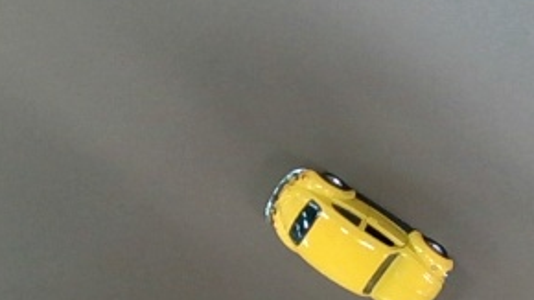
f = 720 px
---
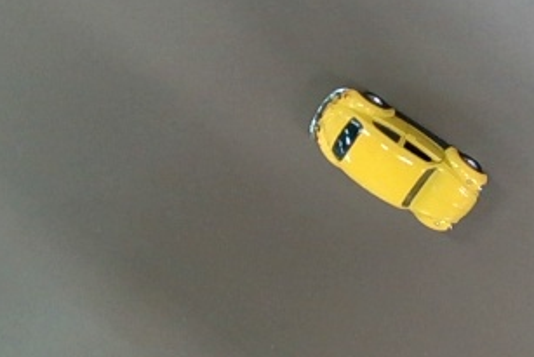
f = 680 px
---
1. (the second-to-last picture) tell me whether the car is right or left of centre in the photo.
right
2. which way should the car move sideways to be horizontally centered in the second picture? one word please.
left
